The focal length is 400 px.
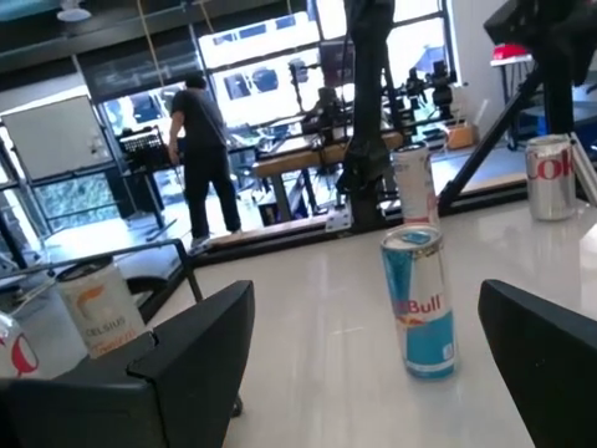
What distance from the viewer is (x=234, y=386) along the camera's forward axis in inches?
3.66

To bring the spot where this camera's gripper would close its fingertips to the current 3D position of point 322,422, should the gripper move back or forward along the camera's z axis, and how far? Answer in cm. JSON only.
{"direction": "forward", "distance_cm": 25.0}

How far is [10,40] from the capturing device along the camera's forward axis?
3.93m

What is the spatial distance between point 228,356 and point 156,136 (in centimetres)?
406.2

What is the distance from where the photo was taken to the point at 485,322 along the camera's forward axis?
0.10m

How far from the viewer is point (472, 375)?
354 millimetres

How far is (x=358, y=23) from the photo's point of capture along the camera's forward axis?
62.0 centimetres

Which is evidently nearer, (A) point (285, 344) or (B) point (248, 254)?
(A) point (285, 344)

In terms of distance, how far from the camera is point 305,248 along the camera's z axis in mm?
768

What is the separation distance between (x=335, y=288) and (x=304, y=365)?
168 millimetres

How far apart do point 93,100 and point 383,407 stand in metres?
4.41

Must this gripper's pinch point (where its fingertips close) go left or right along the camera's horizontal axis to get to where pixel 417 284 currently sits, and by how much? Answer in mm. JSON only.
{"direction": "right", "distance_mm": 79}

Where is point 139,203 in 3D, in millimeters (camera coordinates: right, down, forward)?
(-1575, -203, 4146)

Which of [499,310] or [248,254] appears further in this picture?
[248,254]

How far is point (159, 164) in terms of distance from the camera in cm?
389.4

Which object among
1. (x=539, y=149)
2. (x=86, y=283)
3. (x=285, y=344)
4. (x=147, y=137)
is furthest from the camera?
(x=147, y=137)

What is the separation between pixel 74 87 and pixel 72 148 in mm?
589

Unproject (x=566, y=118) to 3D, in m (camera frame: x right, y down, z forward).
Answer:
(0.471, -0.185, 0.669)

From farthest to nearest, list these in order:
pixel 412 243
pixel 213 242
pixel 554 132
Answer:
1. pixel 213 242
2. pixel 554 132
3. pixel 412 243

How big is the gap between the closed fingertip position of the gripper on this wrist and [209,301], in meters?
0.04

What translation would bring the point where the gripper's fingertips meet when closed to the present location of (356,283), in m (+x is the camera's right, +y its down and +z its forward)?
(0.066, 0.066, 0.473)

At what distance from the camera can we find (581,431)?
0.07 metres

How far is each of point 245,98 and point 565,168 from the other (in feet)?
11.97

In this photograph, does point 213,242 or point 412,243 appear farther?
point 213,242

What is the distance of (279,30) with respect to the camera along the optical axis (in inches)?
151.77

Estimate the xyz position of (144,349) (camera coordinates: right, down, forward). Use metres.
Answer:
(-0.026, 0.021, 0.069)

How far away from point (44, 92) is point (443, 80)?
12.354 ft
